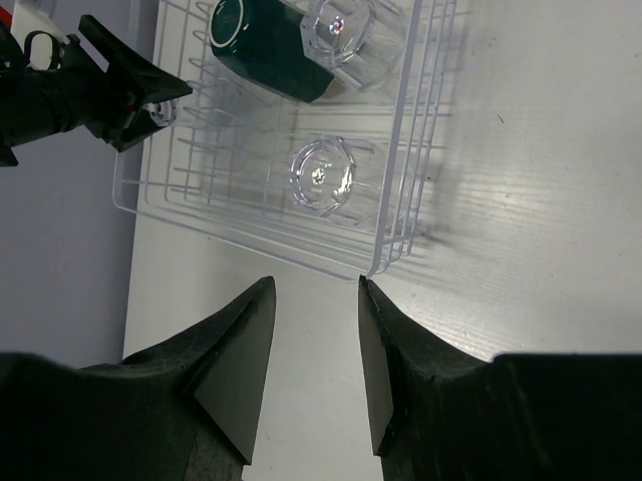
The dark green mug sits 32.9 cm from the camera.
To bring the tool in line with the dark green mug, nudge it left.
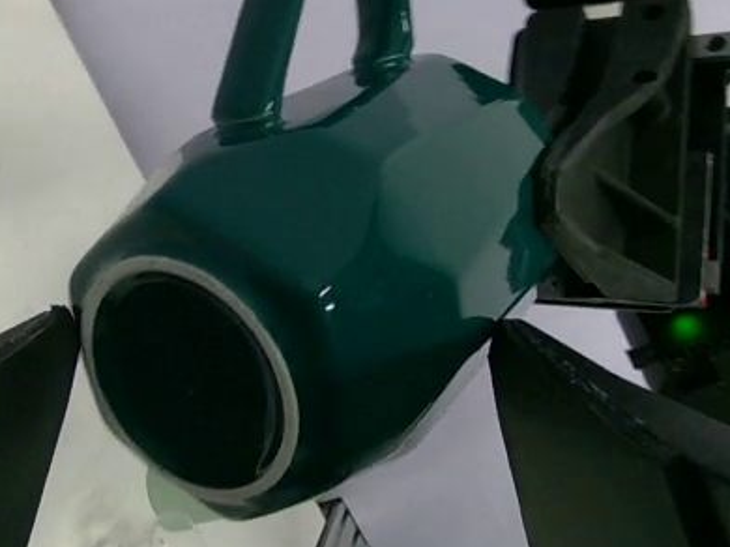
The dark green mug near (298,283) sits 11.3 cm from the camera.
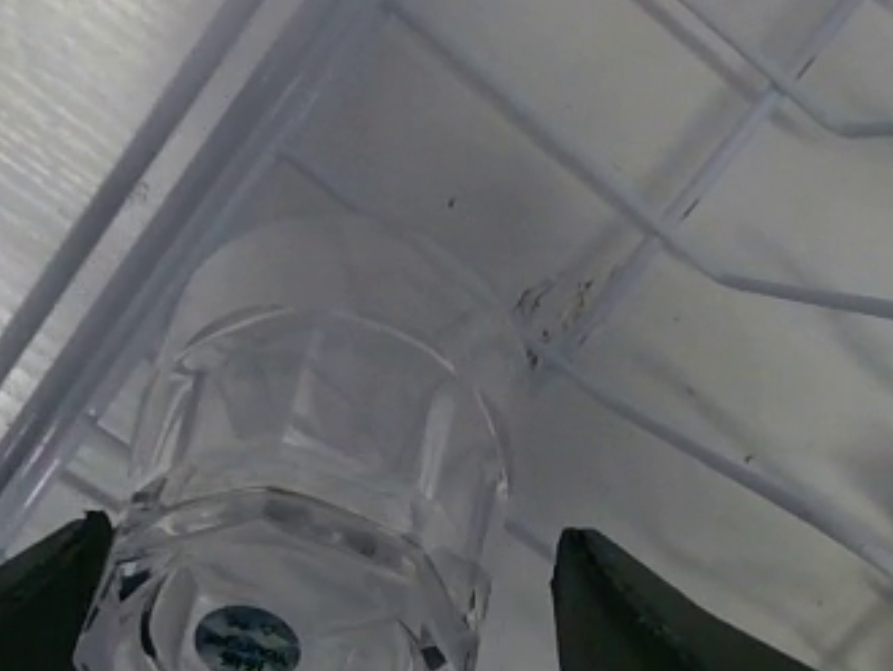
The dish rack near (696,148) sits 20.4 cm from the camera.
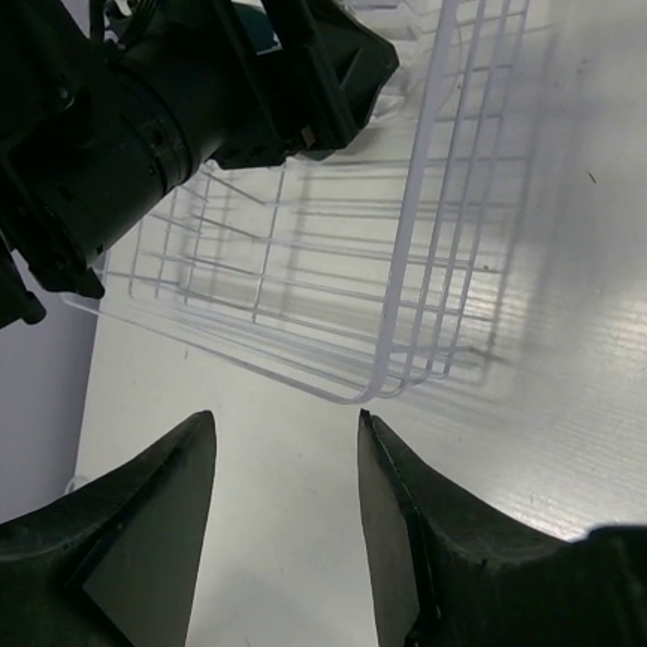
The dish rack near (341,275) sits 46.4 cm from the camera.
